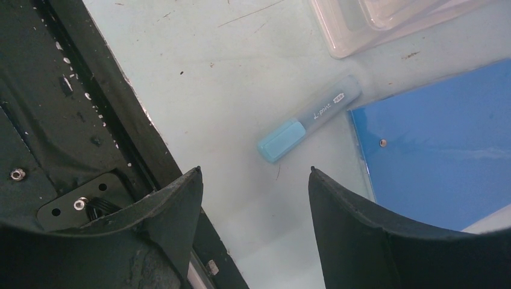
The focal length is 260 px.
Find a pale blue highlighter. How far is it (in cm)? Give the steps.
Location: (334, 97)
Edge pixels: (262, 155), (356, 80)
Apparent span = √((356 - 262)² + (155 - 80)²) = 120 px
Physical span ≈ 11.9 cm
Depth = focal length · physical span / apparent span = 260 · 11.9 / 120 = 25.8 cm
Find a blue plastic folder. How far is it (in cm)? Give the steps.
Location: (438, 162)
Edge pixels: (429, 86), (473, 223)
Apparent span = √((473 - 429)² + (223 - 86)²) = 144 px
Physical span ≈ 15.7 cm
Depth = focal length · physical span / apparent span = 260 · 15.7 / 144 = 28.3 cm
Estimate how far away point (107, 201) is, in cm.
22.1
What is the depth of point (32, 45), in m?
0.211
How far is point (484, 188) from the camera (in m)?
0.284
